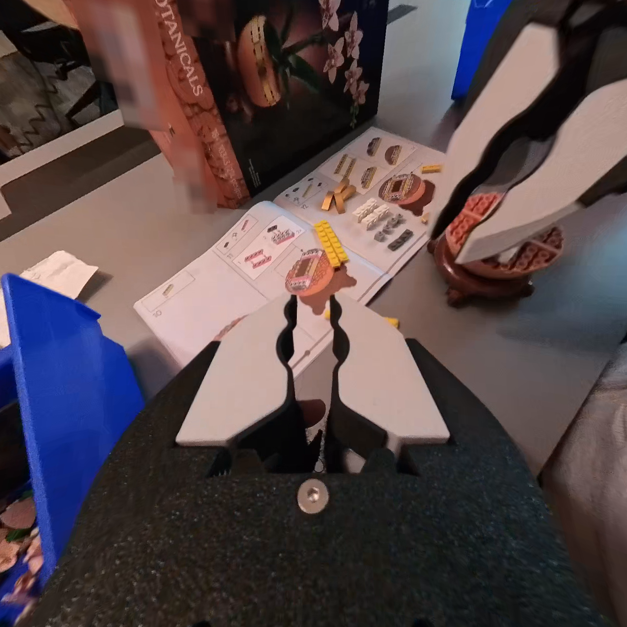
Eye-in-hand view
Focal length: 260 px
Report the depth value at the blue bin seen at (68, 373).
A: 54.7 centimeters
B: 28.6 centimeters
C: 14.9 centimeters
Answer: C
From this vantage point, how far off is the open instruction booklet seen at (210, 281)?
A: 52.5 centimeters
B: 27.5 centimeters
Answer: B
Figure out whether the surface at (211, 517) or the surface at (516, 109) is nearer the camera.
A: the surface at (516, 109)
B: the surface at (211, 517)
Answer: B
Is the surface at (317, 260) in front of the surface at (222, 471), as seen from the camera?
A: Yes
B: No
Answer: B
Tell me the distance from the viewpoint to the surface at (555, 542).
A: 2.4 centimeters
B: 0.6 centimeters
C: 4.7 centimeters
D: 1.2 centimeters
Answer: C
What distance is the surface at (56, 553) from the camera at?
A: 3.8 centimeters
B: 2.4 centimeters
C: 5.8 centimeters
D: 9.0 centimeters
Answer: D
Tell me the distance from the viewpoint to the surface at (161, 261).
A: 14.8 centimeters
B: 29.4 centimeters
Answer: B
